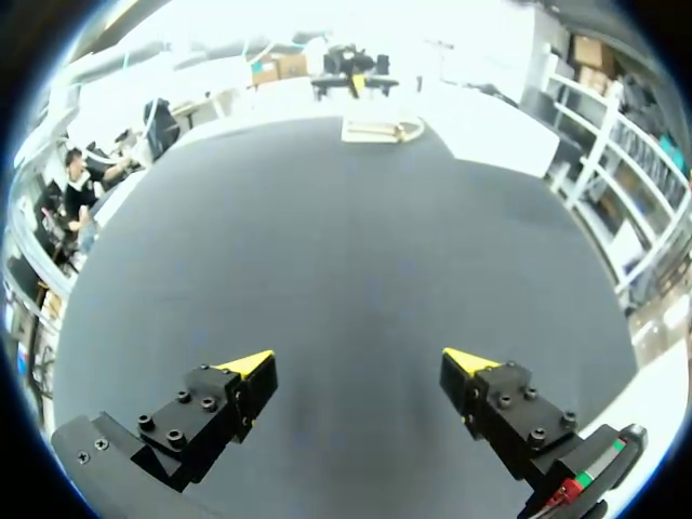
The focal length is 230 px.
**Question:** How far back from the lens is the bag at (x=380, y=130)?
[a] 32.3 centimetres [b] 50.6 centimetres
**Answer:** b

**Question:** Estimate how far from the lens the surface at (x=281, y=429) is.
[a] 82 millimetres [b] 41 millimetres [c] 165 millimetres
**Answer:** c

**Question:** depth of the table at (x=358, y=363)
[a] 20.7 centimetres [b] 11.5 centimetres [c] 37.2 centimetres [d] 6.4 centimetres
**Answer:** a

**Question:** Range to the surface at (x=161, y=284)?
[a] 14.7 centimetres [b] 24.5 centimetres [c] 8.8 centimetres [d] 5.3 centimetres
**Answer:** b

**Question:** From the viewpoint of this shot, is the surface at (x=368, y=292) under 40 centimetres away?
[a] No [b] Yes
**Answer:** b

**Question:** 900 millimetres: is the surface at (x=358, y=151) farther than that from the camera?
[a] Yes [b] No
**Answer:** b

